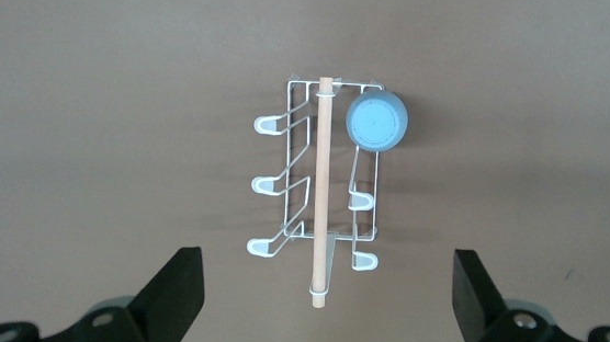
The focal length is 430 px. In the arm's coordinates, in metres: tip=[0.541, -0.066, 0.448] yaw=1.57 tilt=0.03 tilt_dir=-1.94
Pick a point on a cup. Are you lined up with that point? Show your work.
Cup: pixel (377, 121)
Spot straight below the gripper: (355, 133)
Offset right in the picture ~ 0.028 m
Offset up in the picture ~ 0.032 m
Picture right, in the arm's axes = (cos(yaw), sin(yaw)) = (cos(1.57), sin(1.57)) = (0.001, 1.000)
Picture up, in the arm's axes = (-sin(yaw), cos(yaw)) = (-1.000, 0.001)
Move = offset right * picture right + offset up * picture up = 0.028 * (0.001, 1.000) + 0.032 * (-1.000, 0.001) = (-0.032, 0.028) m
Goal = tip + move = (0.541, -0.066) + (-0.032, 0.028) = (0.509, -0.038) m
Distance to move = sqrt((-0.032)**2 + 0.028**2) = 0.043 m
Lined up (within 0.02 m)? 0.043 >= 0.02, so no
